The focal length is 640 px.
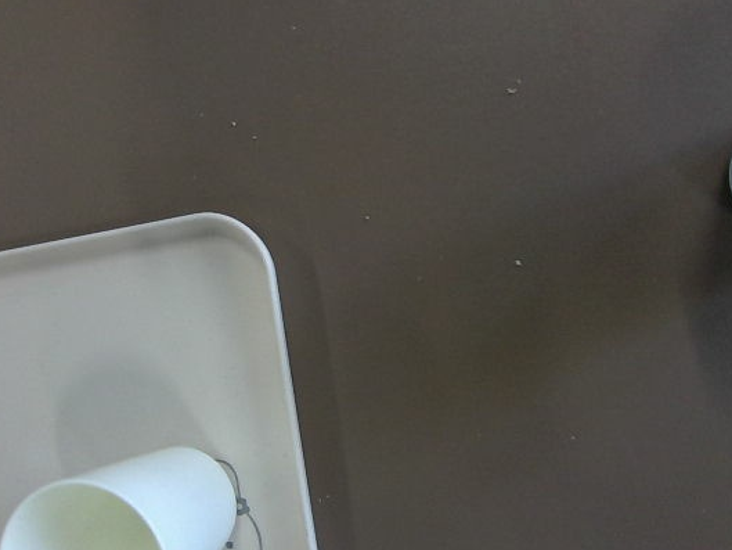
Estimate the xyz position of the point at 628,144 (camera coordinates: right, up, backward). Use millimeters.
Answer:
(114, 57, -278)

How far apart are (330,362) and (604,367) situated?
125 millimetres

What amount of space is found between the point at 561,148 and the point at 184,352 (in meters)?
0.206

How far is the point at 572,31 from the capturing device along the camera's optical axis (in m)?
0.283

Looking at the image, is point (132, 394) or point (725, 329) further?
point (132, 394)

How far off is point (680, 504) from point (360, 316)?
0.529 feet

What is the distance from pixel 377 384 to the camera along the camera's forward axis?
0.304 meters

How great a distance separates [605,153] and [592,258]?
46 millimetres

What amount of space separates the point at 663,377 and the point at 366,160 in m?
0.164

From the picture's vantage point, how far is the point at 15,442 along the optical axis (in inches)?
13.65

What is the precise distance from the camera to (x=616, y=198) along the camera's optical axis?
280mm

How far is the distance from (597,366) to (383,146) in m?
0.139

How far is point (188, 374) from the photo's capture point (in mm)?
323

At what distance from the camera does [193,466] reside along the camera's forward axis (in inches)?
11.73

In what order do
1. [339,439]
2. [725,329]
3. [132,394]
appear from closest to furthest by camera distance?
[725,329] → [339,439] → [132,394]

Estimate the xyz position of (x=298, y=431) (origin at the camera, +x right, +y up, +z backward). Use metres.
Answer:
(-0.033, -0.075, -0.308)

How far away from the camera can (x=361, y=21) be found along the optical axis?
0.303 m

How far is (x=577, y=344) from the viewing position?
284 mm

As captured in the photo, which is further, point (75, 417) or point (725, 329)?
point (75, 417)

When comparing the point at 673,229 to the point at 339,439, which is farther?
the point at 339,439

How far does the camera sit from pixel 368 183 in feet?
0.997

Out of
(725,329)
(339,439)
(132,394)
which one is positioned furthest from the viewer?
(132,394)

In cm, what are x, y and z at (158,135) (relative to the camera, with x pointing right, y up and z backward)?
(-10.7, 7.2, -32.8)
